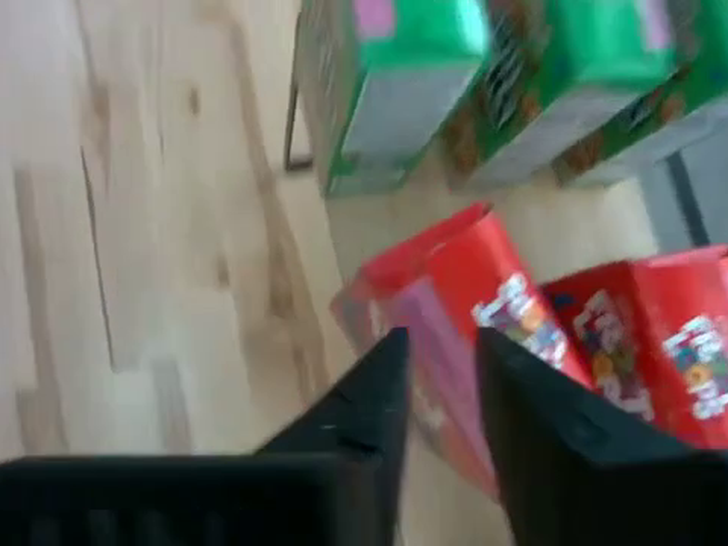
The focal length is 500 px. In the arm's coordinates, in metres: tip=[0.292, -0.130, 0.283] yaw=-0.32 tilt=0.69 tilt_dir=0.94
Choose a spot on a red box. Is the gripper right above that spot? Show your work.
Red box: at (445, 285)
Where the gripper would land: (430, 364)
Offset right in the image ~ 0.003 m
Offset up in the image ~ 0.020 m
Image right, in the arm's axes = (cos(yaw), sin(yaw)) = (cos(-0.32), sin(-0.32)) = (0.949, -0.315)
Image up, in the arm's axes = (-sin(yaw), cos(yaw)) = (0.315, 0.949)
Move = offset right * image right + offset up * image up = 0.003 * (0.949, -0.315) + 0.020 * (0.315, 0.949) = (0.009, 0.018) m
Goal = tip + move = (0.292, -0.130) + (0.009, 0.018) = (0.301, -0.112) m
Length of the move = sqrt(0.009**2 + 0.018**2) = 0.02012 m
Lined up (within 0.02 m)? 0.02012 >= 0.02, so no
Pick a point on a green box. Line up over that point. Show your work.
Green box: at (390, 53)
Where the gripper would land: (430, 364)
Offset right in the image ~ -0.012 m
Offset up in the image ~ 0.089 m
Image right, in the arm's axes = (cos(yaw), sin(yaw)) = (cos(-0.32), sin(-0.32)) = (0.949, -0.315)
Image up, in the arm's axes = (-sin(yaw), cos(yaw)) = (0.315, 0.949)
Move = offset right * image right + offset up * image up = -0.012 * (0.949, -0.315) + 0.089 * (0.315, 0.949) = (0.017, 0.088) m
Goal = tip + move = (0.292, -0.130) + (0.017, 0.088) = (0.309, -0.042) m
Length of the move = sqrt(0.017**2 + 0.088**2) = 0.090 m
Lined up before moving (within 0.02 m)? 0.090 >= 0.02, so no
